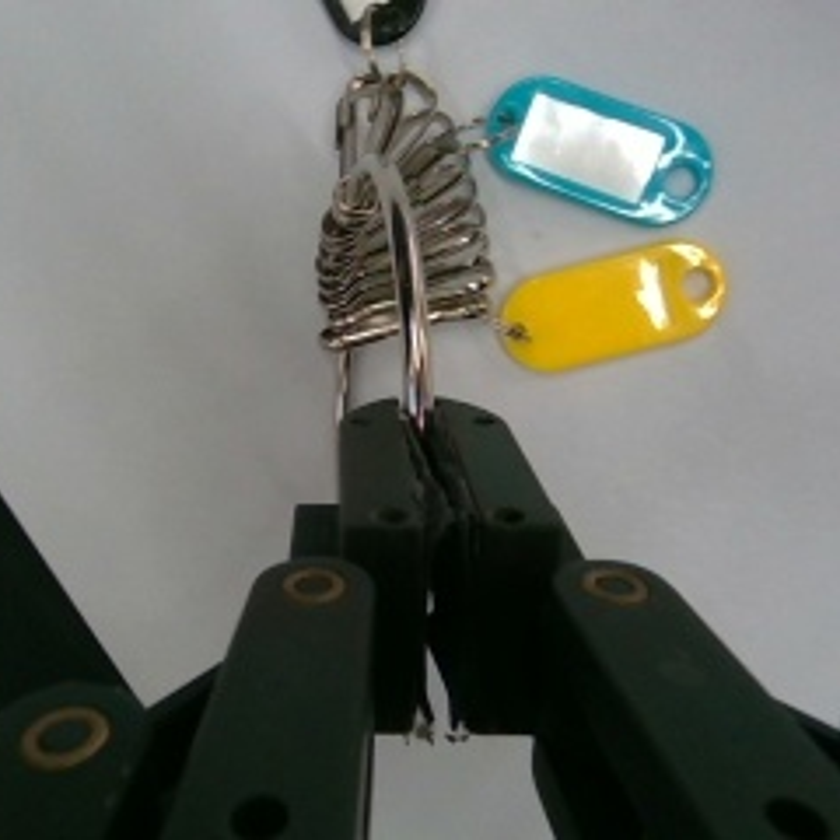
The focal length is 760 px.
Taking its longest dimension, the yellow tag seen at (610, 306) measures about 5 centimeters.
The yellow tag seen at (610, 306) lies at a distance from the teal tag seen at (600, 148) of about 3 centimeters.
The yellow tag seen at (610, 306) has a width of 2 centimeters.
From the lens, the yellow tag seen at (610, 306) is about 16 centimeters away.
